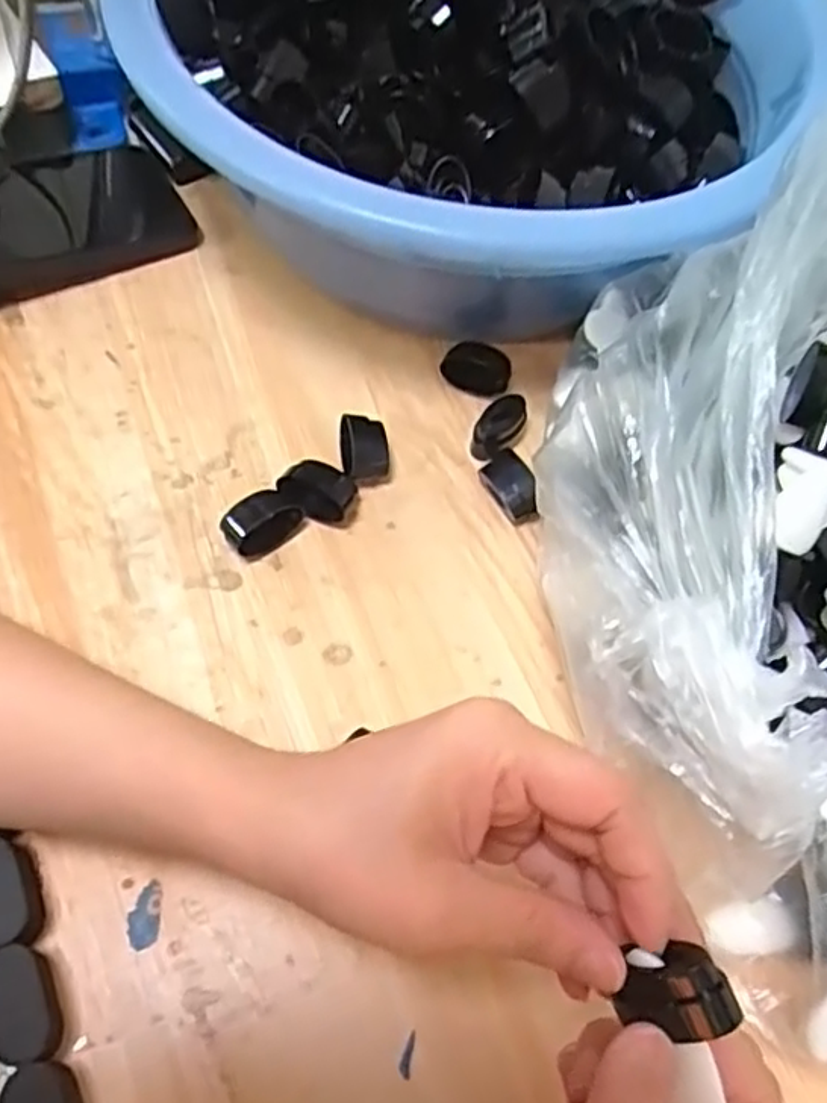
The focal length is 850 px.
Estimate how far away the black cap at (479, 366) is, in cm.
42.0
